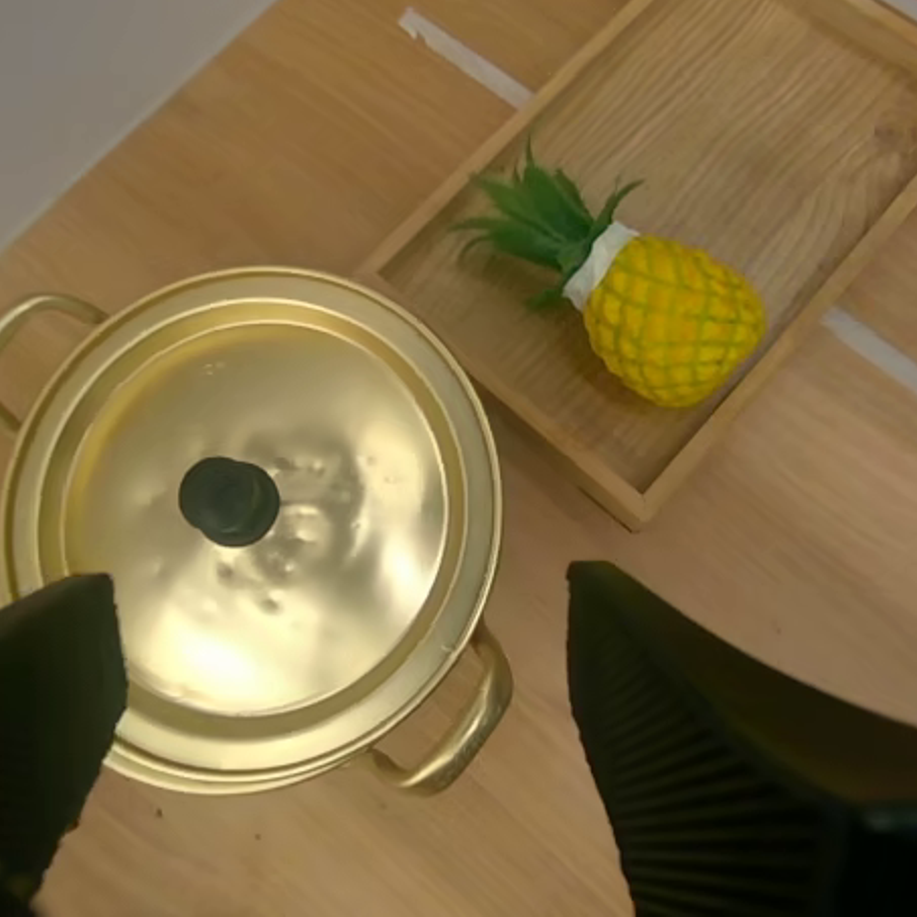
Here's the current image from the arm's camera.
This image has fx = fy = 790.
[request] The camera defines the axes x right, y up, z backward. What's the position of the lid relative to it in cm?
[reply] -5.8, -0.7, -26.3
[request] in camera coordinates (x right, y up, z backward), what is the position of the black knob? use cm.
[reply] -6.1, -2.1, -23.4
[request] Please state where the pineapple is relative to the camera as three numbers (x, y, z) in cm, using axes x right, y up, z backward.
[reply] 8.5, 4.0, -28.3
